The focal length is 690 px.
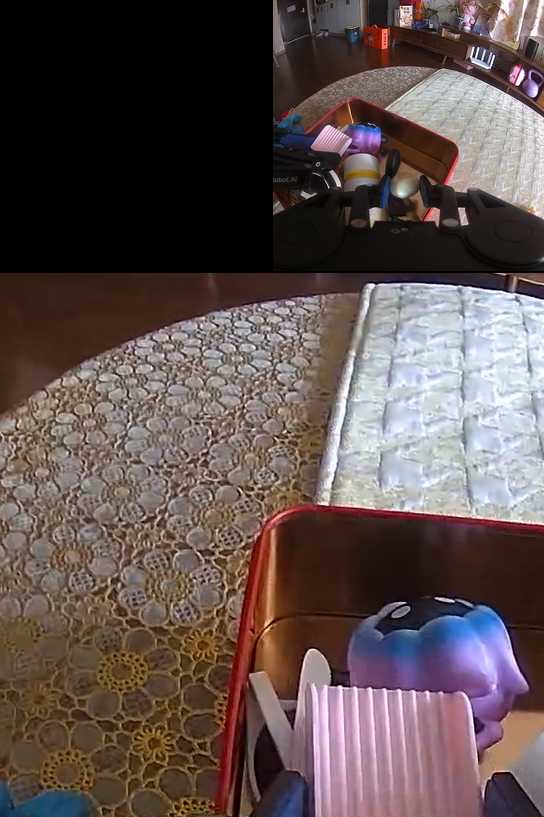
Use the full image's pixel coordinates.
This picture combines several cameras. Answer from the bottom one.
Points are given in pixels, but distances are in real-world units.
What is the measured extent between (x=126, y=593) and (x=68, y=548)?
4.2 centimetres

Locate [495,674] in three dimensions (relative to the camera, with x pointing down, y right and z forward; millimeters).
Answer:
(36, 62, 183)

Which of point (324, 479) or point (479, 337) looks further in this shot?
point (479, 337)

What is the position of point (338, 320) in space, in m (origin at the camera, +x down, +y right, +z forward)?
(-0.158, 0.042, 0.463)

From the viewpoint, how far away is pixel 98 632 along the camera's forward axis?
0.872 feet

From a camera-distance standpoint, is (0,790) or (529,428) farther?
(529,428)

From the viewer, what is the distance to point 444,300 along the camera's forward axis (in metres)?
0.460

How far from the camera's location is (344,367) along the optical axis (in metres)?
0.405

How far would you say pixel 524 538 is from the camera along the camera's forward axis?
0.213 metres

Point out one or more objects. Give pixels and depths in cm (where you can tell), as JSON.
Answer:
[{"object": "lace-covered desk", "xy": [54, 528]}, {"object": "purple-and-blue toy", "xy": [433, 646], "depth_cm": 18.3}, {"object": "pink ridged block", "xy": [394, 758], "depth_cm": 15.3}, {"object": "red tin box", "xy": [254, 655]}]

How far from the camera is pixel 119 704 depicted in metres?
0.241

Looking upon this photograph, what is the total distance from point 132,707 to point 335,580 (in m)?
0.086

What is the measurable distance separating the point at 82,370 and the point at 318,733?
1.082 feet

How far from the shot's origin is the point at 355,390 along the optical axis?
383 millimetres

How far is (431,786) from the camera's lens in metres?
0.148

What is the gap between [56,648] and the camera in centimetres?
26.0

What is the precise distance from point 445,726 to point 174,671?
0.122 meters

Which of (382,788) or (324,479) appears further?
(324,479)
